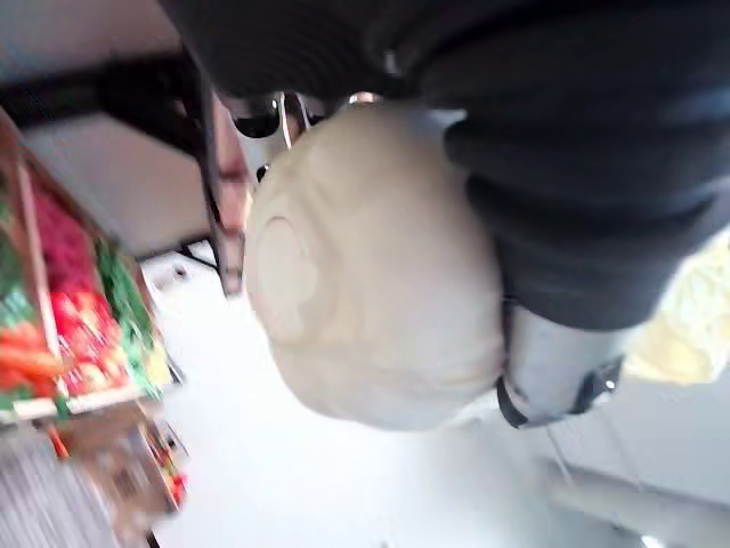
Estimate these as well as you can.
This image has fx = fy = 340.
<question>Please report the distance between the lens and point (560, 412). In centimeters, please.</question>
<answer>Roughly 8.4 cm.</answer>
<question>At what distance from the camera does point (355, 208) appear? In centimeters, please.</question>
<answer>The camera is 7.9 cm from point (355, 208).</answer>
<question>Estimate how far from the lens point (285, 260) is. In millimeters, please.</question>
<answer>The camera is 90 mm from point (285, 260).</answer>
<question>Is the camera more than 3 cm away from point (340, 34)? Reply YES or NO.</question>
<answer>YES</answer>
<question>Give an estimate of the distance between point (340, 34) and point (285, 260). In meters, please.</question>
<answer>~0.051 m</answer>
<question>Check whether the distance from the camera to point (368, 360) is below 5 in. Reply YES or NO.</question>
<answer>YES</answer>
